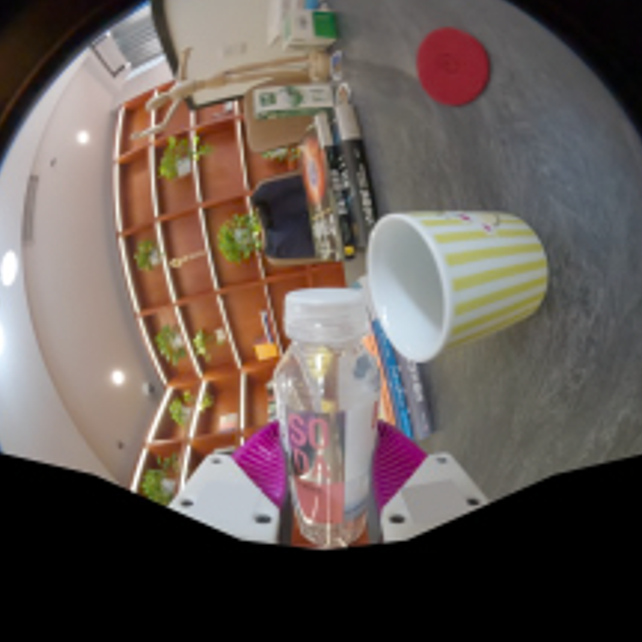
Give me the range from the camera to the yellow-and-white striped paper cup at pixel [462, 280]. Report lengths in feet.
0.3 ft

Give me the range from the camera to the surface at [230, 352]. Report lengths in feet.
8.1 ft

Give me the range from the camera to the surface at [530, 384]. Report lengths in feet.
0.4 ft

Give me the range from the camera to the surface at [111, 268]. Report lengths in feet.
5.8 ft

